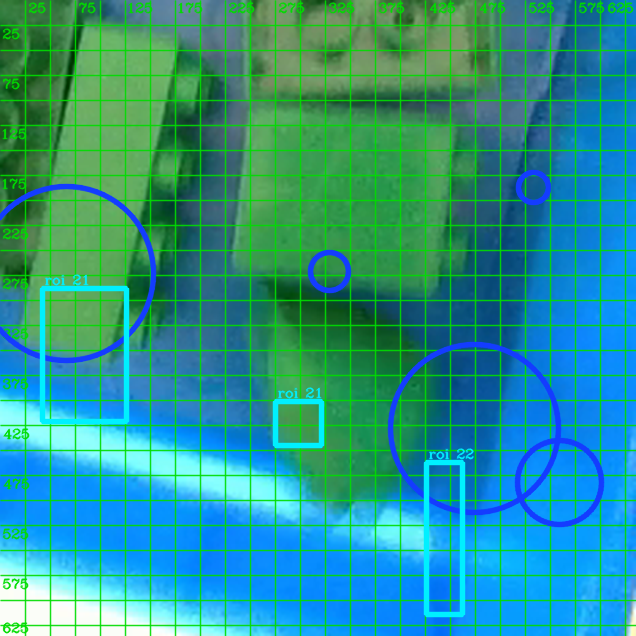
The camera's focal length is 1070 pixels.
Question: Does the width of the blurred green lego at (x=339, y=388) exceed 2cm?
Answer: Yes

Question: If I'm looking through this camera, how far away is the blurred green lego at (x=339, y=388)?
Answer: 19.3cm

